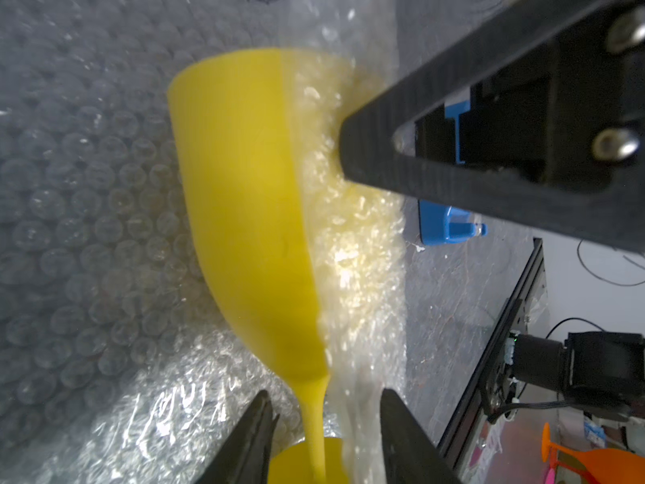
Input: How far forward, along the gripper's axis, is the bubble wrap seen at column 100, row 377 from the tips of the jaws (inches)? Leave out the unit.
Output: 0.3
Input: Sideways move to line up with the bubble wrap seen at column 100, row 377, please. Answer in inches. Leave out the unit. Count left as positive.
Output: 3.4
